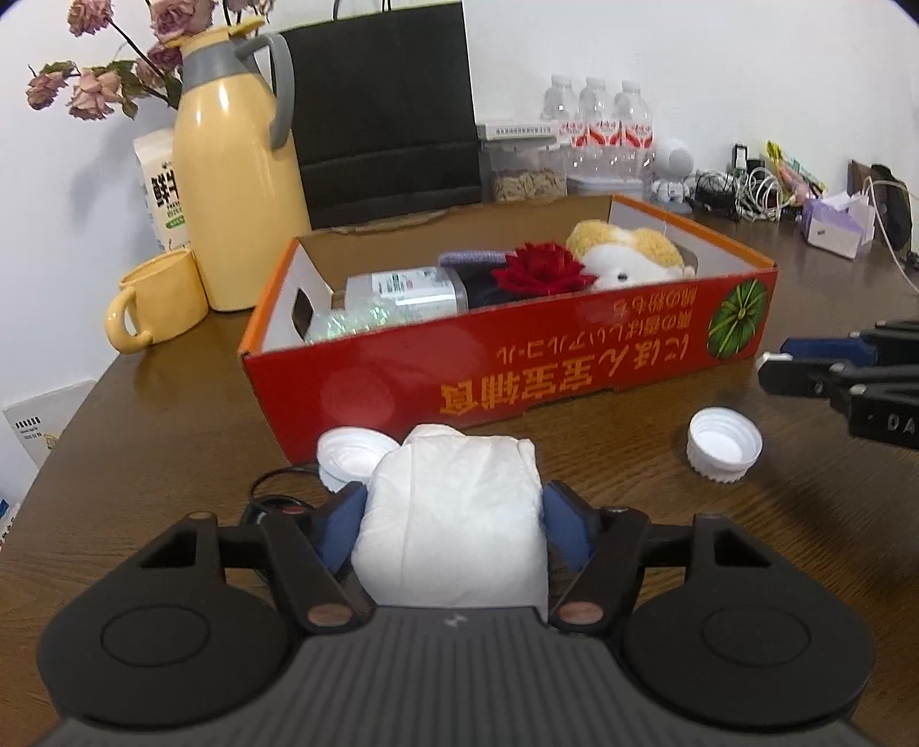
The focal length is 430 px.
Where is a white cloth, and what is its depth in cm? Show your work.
Pixel: (454, 518)
Endpoints: (364, 512), (542, 525)
Size in the image = sqrt((542 - 364)^2 + (525 - 512)^2) = 178 px
True size ≈ 5.8 cm
Depth = focal length * true size / size in the image = 430 * 5.8 / 178 = 14.0 cm
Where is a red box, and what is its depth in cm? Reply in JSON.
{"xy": [517, 368], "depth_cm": 21.4}
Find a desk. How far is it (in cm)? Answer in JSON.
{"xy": [812, 508], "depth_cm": 15.5}
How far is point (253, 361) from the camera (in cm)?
17.8
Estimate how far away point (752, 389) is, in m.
0.23
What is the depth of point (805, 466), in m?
0.18
